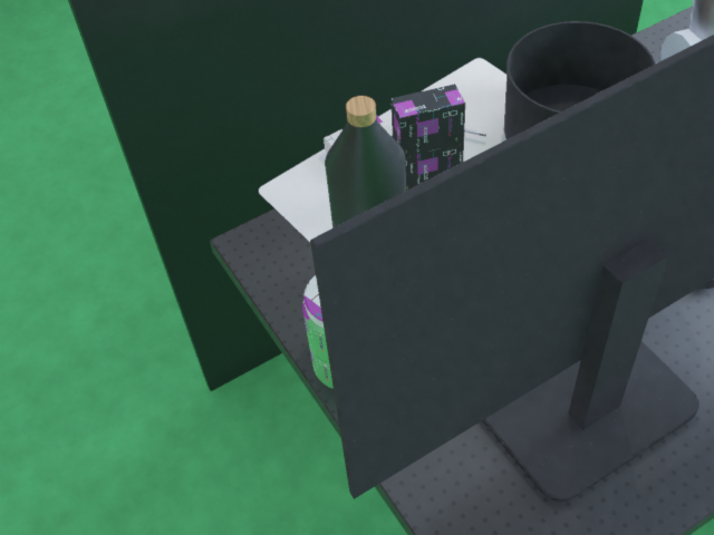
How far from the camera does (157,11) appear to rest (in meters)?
1.38

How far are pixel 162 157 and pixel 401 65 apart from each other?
49.0cm

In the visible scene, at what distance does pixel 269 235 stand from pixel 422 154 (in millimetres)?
242

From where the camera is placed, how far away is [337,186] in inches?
38.72

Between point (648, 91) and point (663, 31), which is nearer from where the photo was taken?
point (648, 91)

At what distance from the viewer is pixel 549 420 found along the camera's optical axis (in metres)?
1.04

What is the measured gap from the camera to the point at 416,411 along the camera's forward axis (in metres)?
0.82

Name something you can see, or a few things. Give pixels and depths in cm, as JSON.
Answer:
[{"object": "box", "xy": [430, 132], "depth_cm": 113.2}, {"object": "monitor", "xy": [529, 289], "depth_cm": 78.3}]

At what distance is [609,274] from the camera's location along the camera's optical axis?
827 millimetres

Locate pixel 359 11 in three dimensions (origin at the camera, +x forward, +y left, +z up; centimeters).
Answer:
(159.3, -0.5, 44.5)

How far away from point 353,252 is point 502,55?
137.7 centimetres

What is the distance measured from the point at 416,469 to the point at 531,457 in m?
0.13

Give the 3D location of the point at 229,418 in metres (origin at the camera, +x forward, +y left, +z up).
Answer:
(2.073, 0.289, -0.341)

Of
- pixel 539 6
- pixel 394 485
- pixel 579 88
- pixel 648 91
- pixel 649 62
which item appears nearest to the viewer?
pixel 648 91

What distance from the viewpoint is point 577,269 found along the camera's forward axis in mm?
808

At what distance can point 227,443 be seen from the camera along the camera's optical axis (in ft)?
6.67

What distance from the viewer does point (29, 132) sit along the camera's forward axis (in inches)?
107.05

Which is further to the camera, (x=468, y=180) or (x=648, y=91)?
(x=648, y=91)
